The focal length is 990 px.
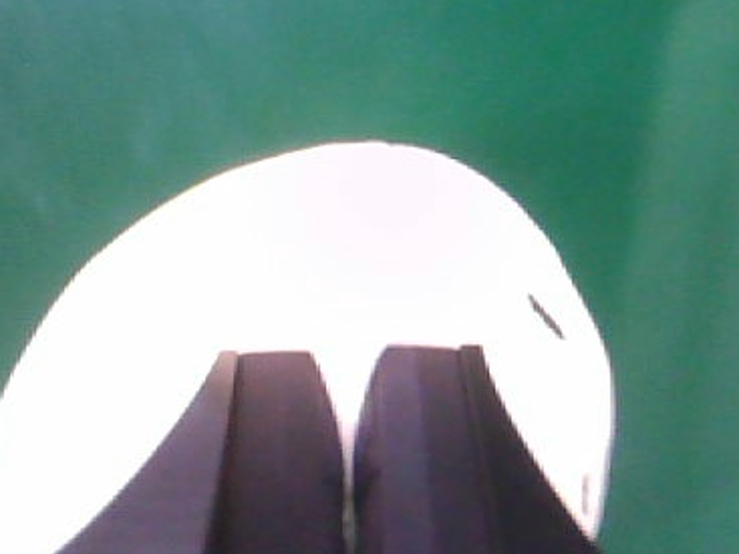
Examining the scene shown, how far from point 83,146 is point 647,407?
171 mm

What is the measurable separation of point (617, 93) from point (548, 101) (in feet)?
0.068

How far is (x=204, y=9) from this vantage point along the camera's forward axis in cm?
24.7

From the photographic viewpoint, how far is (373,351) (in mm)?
131

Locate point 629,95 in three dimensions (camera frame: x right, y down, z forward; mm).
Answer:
(74, -51, 280)

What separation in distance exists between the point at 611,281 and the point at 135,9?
0.492ft

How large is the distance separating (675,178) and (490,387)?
202 mm

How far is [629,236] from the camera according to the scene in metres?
0.285

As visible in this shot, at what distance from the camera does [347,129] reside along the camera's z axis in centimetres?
26.4

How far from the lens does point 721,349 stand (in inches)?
11.64

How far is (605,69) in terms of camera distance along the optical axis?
27.7 cm

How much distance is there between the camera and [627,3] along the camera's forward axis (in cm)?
27.6

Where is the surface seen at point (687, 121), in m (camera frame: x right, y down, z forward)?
(0.092, -0.045, 0.288)

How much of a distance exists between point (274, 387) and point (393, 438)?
0.017m

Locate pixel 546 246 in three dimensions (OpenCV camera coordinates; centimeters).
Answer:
(3.2, -0.6, 18.3)

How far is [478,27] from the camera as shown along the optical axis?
0.269 m

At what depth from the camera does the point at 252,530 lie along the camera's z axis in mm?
88

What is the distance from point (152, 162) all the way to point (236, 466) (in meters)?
0.170
